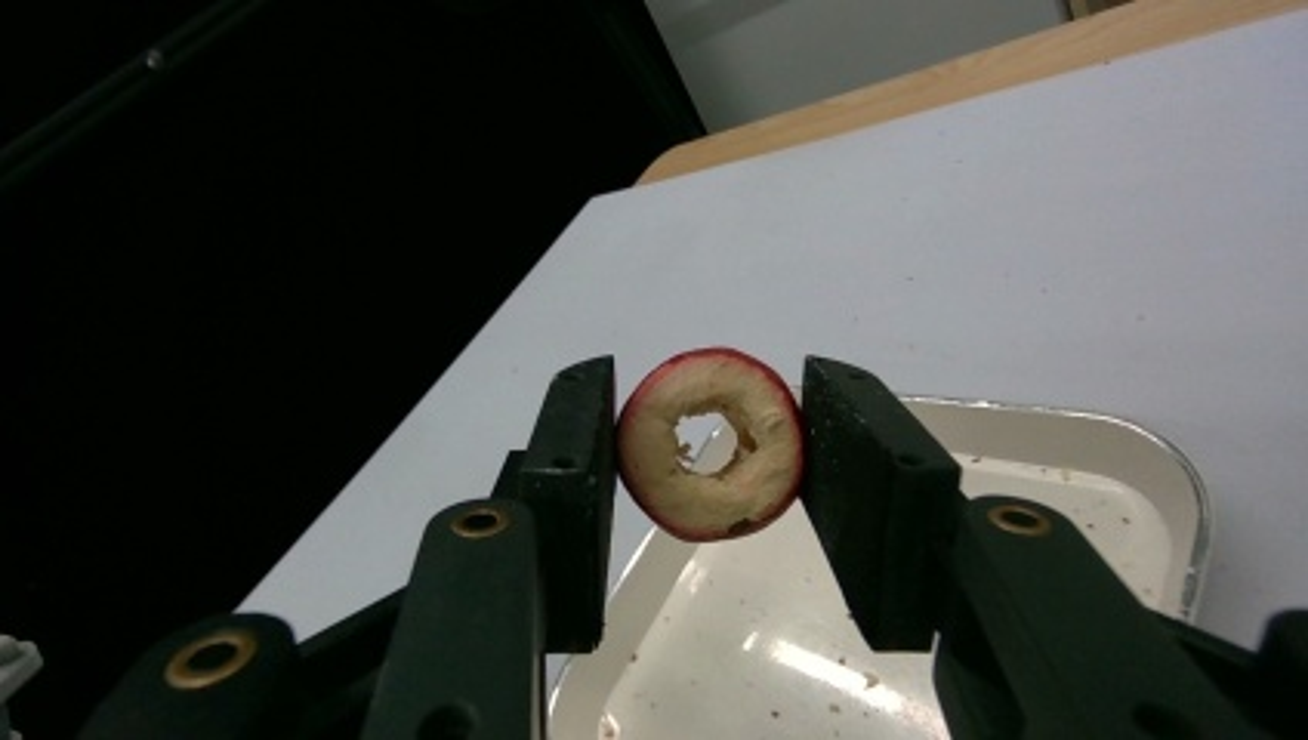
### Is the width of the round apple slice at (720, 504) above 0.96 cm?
Yes.

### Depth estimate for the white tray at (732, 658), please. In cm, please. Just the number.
20.4

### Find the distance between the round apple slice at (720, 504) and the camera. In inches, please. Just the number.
3.2

